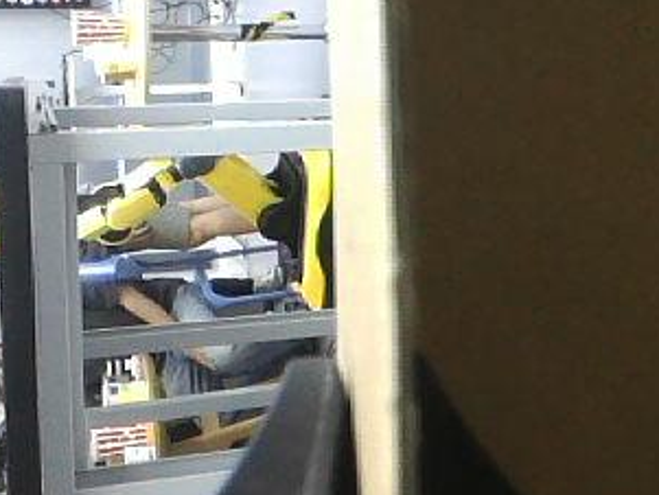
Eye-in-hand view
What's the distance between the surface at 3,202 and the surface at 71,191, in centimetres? 10.4 centimetres
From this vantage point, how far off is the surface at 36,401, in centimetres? 153.0 centimetres
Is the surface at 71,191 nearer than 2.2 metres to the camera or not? yes
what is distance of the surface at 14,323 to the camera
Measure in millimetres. 1484 millimetres
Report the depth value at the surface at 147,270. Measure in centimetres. 338.3 centimetres
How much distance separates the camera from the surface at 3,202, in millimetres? 1435 millimetres
